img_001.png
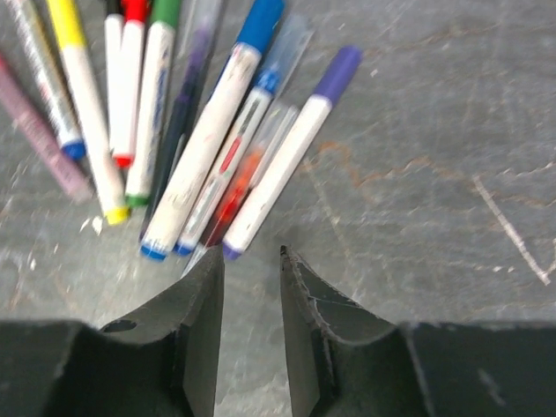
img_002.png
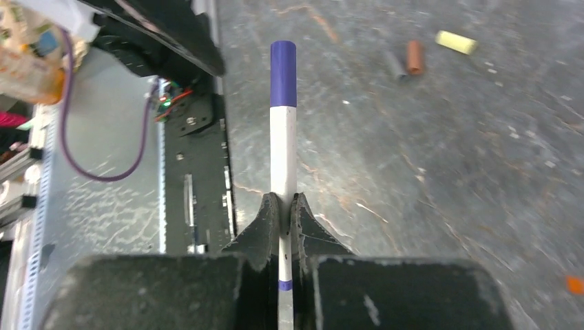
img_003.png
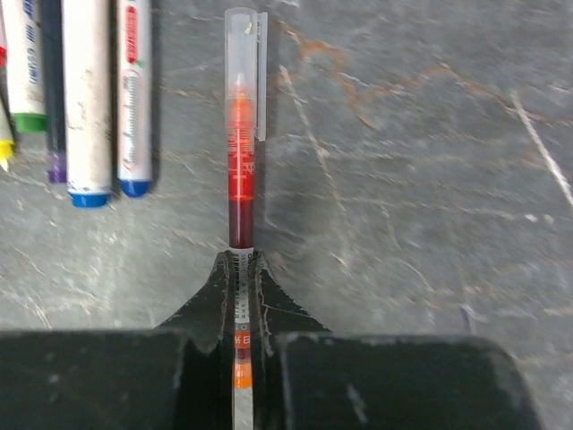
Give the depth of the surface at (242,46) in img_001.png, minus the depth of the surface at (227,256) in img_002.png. 15.0 cm
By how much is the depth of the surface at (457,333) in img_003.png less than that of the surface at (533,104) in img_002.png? 5.9 cm
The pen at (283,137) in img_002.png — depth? 13.7 cm
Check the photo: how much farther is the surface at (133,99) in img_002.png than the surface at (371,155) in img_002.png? 22.7 cm
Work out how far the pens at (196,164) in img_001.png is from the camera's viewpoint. 18.2 cm
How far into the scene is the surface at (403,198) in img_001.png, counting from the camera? 20.4 cm
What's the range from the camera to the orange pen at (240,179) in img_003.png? 13.9 cm
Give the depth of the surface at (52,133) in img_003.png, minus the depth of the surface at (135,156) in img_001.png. -5.0 cm
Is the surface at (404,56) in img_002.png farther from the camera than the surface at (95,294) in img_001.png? Yes
